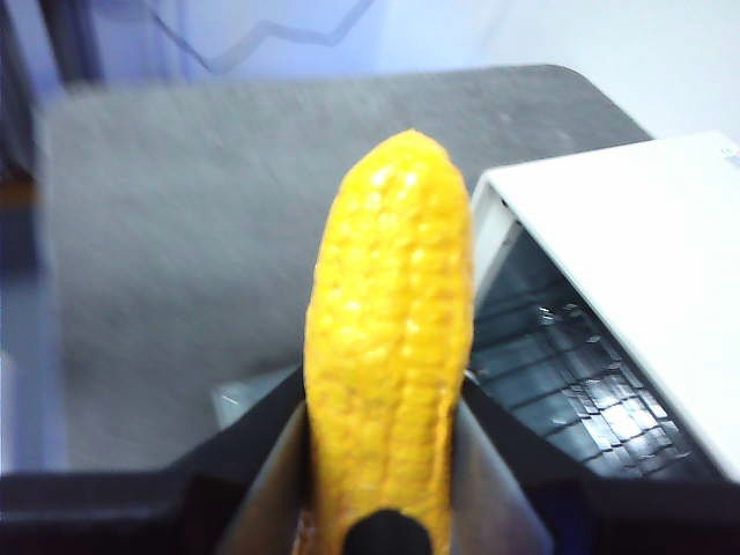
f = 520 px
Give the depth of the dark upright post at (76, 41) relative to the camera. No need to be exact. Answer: 1040 mm.
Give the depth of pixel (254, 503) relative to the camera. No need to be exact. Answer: 80 mm.
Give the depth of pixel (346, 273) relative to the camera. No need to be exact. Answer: 98 mm.
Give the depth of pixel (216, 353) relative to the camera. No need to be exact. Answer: 413 mm.
